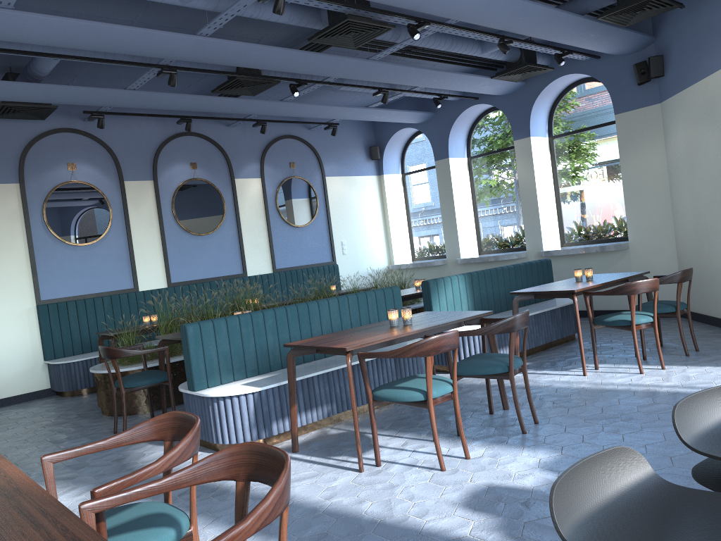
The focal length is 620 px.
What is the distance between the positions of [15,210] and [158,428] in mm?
6423

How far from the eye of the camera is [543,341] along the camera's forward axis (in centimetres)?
675

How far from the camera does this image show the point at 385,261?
11669 millimetres

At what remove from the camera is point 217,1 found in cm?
541

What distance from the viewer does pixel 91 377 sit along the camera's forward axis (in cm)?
763

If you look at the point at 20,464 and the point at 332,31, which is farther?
the point at 332,31

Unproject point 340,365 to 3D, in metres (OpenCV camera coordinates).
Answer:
(-0.16, 0.75, 4.90)

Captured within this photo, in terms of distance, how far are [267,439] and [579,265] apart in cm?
585

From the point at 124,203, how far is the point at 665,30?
718 centimetres

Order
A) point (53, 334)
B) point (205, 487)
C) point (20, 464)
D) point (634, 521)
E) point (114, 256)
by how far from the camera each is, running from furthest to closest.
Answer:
point (114, 256), point (53, 334), point (20, 464), point (205, 487), point (634, 521)

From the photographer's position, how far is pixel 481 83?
28.2ft

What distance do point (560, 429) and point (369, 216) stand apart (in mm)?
7731

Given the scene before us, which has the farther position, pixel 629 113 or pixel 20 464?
pixel 629 113

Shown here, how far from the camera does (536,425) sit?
14.0 feet

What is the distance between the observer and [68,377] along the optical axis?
7524mm

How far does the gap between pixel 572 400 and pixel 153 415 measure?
3.74 meters

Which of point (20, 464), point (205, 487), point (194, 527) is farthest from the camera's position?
point (20, 464)

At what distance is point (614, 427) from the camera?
4000 millimetres

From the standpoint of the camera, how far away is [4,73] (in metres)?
7.31

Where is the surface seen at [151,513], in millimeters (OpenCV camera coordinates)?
(-750, 874, 2243)

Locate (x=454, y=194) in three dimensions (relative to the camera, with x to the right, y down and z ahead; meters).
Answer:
(1.57, -1.28, 10.42)

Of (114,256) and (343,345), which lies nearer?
(343,345)

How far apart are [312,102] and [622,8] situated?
18.0 ft
